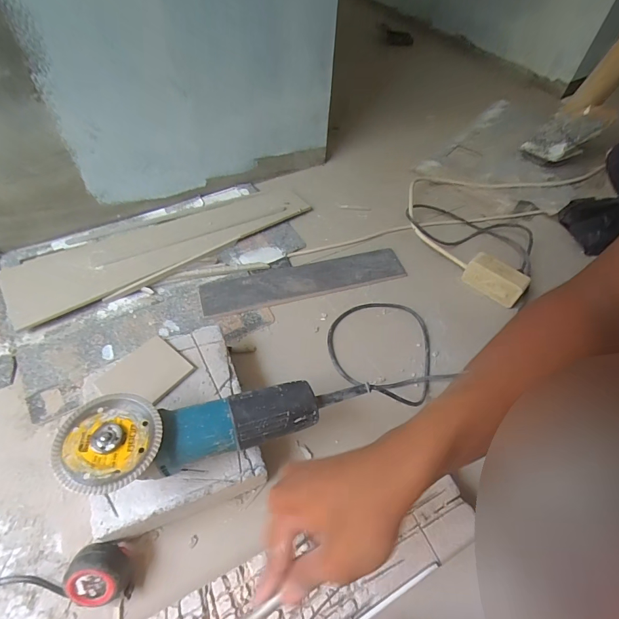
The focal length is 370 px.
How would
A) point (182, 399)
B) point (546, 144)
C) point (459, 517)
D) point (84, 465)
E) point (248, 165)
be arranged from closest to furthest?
point (84, 465), point (459, 517), point (182, 399), point (248, 165), point (546, 144)

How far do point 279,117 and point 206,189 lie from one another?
21.3cm

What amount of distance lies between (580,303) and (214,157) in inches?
26.69

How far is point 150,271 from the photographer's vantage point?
66.2cm

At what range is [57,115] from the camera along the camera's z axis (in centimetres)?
57.0

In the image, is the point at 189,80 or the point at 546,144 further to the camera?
the point at 546,144

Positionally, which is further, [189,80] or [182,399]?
[189,80]

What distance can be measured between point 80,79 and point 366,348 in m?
0.60

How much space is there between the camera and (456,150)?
1012mm

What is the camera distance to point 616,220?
790mm

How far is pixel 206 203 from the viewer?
0.79 m

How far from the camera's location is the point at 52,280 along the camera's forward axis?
63.2 centimetres

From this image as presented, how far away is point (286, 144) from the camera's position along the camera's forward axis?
2.819ft

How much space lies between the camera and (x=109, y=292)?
62.5cm

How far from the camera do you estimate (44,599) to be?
39.7cm

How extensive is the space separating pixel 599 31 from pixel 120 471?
6.046 ft

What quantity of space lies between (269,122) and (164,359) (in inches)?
21.34

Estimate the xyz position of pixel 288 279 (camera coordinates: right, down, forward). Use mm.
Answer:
(-40, -55, 687)

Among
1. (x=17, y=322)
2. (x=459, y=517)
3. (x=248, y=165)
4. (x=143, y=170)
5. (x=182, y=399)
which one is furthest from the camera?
(x=248, y=165)

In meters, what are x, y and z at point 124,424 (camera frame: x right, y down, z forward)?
(-0.188, 0.118, 0.367)

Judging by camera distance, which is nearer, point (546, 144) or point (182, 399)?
point (182, 399)

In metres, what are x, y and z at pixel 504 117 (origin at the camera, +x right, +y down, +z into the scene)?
(0.606, -0.595, 1.170)

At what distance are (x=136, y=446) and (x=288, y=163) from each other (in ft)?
2.33
